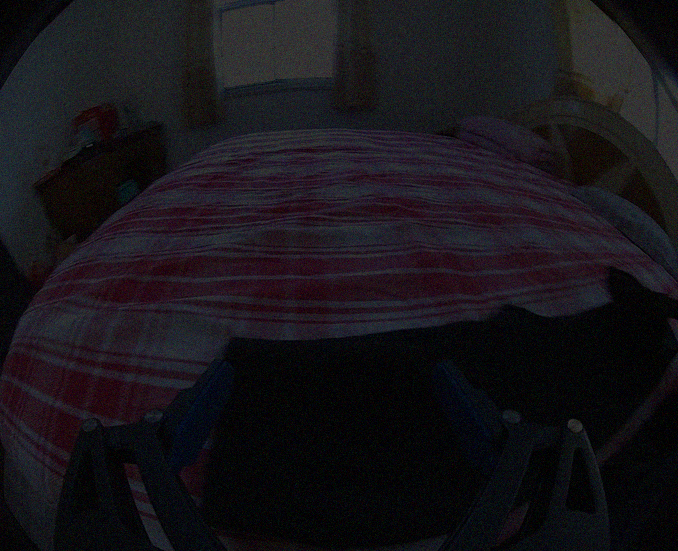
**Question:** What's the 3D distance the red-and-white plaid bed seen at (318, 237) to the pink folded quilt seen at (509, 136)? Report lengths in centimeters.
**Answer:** Roughly 136.2 centimetres.

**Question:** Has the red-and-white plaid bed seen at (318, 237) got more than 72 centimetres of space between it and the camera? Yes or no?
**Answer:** No.

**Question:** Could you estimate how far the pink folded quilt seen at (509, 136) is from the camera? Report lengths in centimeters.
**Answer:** 94.3 centimetres.

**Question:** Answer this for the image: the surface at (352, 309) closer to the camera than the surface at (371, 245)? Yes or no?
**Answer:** Yes.

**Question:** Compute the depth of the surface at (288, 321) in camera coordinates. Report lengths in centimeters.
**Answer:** It's roughly 20.7 centimetres from the lens.

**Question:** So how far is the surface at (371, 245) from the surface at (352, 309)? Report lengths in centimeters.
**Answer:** Approximately 10.9 centimetres.

